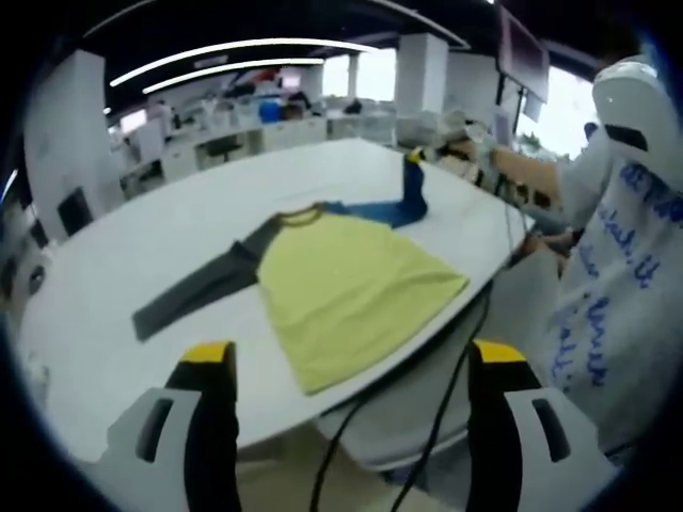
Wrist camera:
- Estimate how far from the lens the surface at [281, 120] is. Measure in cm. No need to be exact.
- Estimated at 222 centimeters.
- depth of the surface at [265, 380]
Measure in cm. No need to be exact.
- The surface at [265, 380] sits about 27 centimeters away.
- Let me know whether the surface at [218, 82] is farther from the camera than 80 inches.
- yep
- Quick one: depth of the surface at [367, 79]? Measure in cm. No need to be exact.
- Estimated at 433 centimeters.
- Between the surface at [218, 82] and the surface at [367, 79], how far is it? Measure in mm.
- It comes to 3760 millimeters.
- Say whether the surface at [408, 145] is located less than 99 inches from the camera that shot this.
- nope
